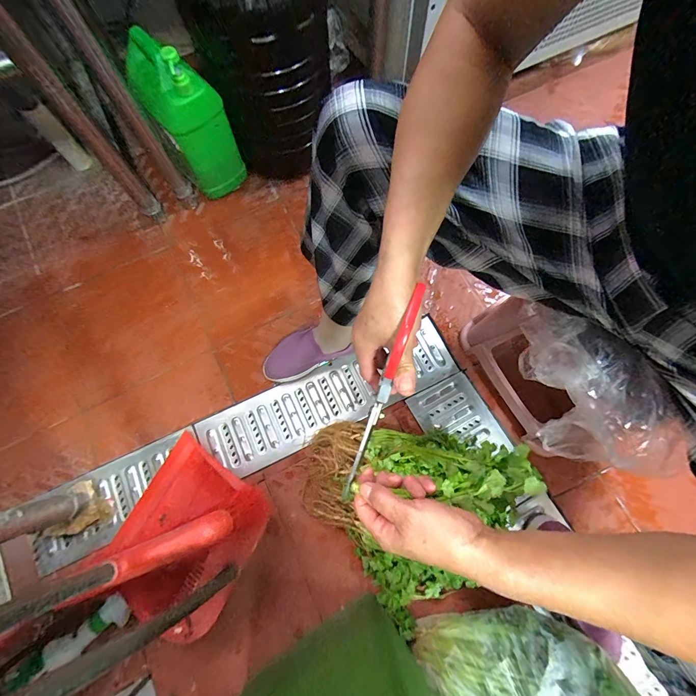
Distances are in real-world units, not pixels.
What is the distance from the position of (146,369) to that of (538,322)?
2.556 ft

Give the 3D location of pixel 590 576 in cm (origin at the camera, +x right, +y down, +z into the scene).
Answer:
(17.6, 16.6, 24.5)

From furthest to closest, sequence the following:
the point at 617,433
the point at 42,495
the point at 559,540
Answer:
the point at 42,495
the point at 617,433
the point at 559,540

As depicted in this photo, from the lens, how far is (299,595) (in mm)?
628

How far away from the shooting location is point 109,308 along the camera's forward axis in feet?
2.558

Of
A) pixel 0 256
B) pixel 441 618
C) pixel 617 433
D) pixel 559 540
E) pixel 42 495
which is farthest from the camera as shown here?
pixel 0 256

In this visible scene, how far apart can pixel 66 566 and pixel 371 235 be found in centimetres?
81.1

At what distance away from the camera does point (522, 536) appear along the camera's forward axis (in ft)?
0.939

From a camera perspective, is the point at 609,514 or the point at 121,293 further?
the point at 121,293

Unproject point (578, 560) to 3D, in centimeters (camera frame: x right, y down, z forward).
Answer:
(17.5, 16.1, 25.5)

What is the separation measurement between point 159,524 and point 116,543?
84 millimetres

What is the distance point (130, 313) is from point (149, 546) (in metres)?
0.543

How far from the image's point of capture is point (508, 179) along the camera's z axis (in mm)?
365

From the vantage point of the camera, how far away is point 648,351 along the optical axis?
1.203 ft

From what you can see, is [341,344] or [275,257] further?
[275,257]

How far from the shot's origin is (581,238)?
36.8 centimetres

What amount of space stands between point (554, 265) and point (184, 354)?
0.729 meters

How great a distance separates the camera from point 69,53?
0.548 meters

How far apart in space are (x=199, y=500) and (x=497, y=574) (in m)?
0.580

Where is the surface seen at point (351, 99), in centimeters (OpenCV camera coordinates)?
(0.4, -25.6, 34.8)

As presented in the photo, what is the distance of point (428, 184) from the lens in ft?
1.005

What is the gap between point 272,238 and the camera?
0.841 metres

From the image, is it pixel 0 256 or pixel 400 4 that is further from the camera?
pixel 0 256
